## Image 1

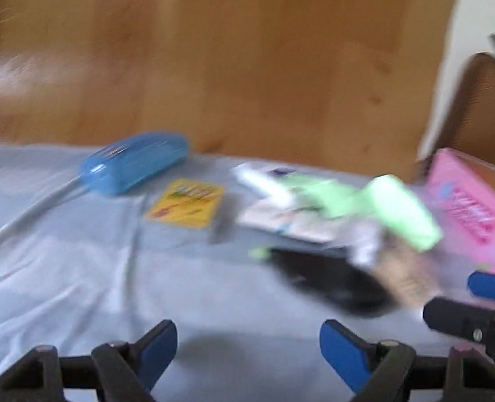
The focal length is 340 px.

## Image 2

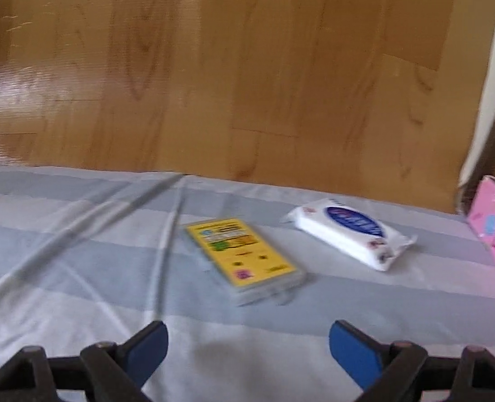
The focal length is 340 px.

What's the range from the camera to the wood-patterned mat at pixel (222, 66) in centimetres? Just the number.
39.4

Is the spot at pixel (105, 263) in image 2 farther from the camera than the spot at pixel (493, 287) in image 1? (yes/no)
yes

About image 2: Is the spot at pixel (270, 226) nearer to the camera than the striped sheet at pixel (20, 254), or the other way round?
striped sheet at pixel (20, 254)

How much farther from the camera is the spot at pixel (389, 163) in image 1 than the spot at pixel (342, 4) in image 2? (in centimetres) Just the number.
15.9

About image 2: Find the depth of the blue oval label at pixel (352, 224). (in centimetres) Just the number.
28.3

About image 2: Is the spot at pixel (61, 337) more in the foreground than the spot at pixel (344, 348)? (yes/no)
no

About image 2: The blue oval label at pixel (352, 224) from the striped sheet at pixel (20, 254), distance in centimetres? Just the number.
27.1

